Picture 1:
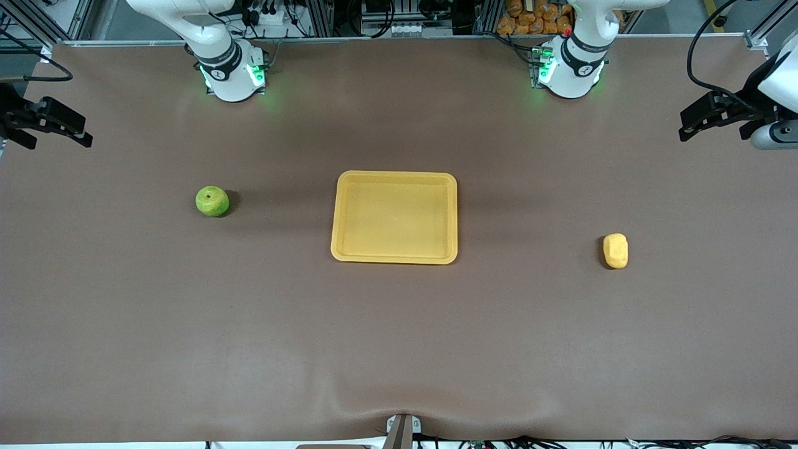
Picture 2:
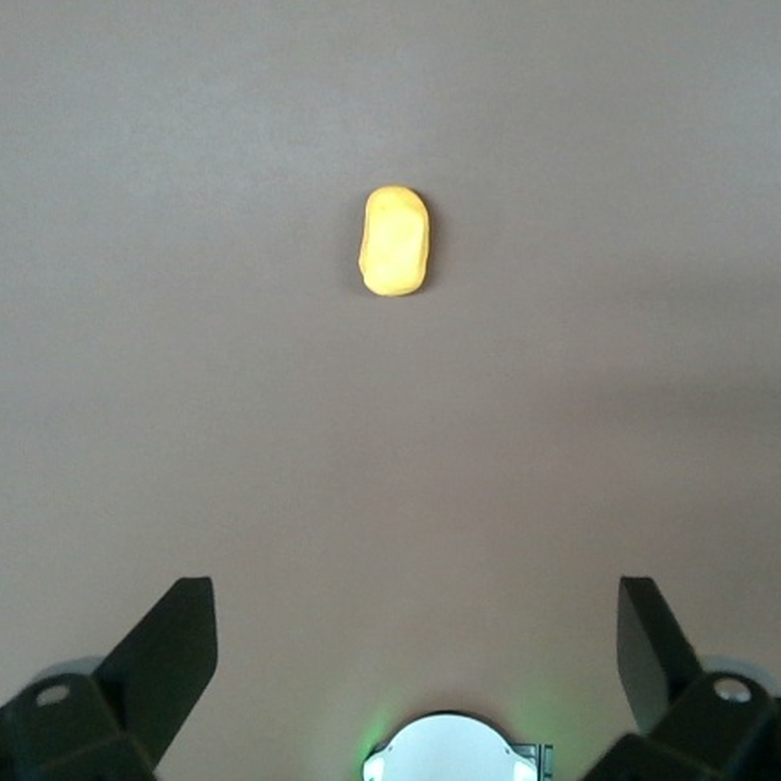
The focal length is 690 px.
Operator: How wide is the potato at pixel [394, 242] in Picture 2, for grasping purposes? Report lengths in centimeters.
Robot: 5.8 centimetres
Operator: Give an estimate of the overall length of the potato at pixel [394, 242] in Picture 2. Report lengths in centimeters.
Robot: 9.1 centimetres
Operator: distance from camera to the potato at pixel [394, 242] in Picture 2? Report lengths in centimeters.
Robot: 56.3 centimetres
